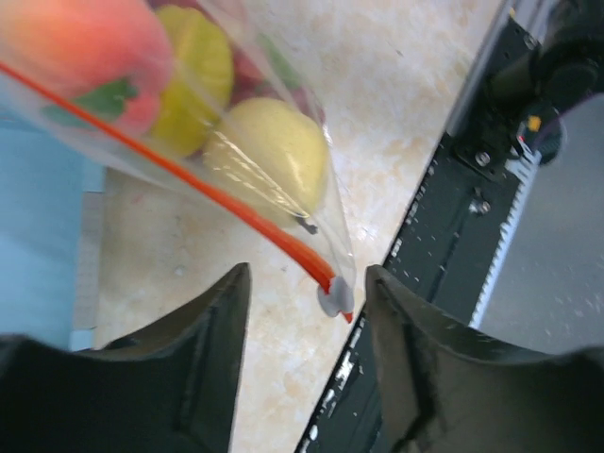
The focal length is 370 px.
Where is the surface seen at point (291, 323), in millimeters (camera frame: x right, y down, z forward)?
(-14, 86, 332)

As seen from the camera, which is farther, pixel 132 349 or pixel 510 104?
pixel 510 104

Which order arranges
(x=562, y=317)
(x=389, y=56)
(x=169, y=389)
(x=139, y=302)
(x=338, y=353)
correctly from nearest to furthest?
(x=169, y=389)
(x=139, y=302)
(x=338, y=353)
(x=389, y=56)
(x=562, y=317)

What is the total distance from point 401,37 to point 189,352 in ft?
1.36

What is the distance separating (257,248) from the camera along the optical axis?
12.88 inches

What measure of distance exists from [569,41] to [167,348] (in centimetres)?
37.6

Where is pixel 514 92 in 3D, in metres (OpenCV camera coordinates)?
(0.218, -0.141, 0.382)

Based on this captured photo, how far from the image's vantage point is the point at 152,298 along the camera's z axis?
0.30m

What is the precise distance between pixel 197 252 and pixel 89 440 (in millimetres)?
269

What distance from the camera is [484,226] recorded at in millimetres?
404

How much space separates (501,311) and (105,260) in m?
0.40

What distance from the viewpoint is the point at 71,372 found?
4.4cm

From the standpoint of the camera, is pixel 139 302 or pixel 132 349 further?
pixel 139 302

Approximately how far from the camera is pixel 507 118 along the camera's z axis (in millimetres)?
413

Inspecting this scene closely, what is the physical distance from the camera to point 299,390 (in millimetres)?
329

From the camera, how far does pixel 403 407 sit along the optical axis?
0.10 meters

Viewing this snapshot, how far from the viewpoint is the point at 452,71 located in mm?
416
